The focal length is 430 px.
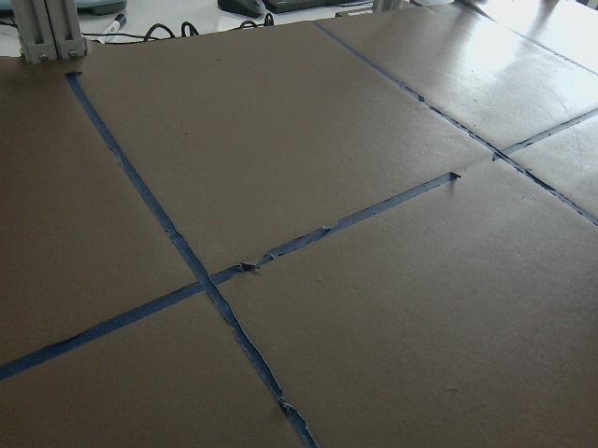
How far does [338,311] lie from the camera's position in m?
0.338

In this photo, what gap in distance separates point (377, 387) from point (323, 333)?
53mm

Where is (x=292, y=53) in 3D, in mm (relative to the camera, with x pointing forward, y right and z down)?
(640, -10, -255)

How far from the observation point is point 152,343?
29.8 centimetres

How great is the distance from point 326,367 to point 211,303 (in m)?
0.097

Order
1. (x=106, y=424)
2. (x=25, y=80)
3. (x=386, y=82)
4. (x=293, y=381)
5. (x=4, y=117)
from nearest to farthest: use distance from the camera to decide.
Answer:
(x=106, y=424)
(x=293, y=381)
(x=4, y=117)
(x=25, y=80)
(x=386, y=82)

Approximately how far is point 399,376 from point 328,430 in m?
0.066

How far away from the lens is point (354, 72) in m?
0.626

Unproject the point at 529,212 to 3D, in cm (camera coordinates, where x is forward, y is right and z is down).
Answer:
(45.9, 24.3, -1.5)

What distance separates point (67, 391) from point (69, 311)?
60mm

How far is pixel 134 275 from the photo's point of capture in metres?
0.333

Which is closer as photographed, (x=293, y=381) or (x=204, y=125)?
(x=293, y=381)

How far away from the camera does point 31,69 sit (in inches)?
20.05

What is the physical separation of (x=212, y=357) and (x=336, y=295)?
0.356ft

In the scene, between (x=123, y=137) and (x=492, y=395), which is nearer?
(x=492, y=395)

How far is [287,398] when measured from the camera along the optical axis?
0.934 ft

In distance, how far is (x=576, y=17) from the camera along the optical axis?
99.2 centimetres

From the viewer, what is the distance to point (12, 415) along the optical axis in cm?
25.4

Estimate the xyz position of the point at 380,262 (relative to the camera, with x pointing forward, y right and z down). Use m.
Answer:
(0.379, 0.071, 0.032)

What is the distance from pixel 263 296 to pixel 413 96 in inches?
15.75

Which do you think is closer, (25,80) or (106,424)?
(106,424)

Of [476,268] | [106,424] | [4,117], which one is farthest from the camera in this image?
[4,117]

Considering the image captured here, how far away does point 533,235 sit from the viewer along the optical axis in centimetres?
43.4
